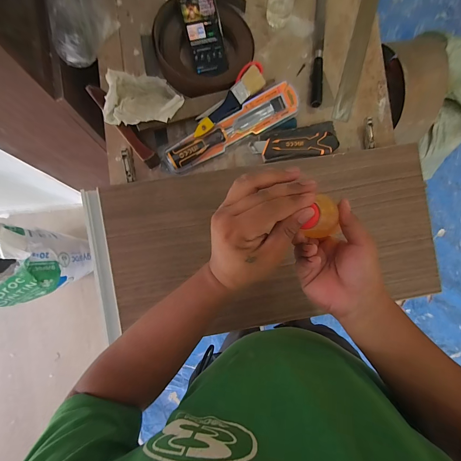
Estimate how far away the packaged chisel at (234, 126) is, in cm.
57.7
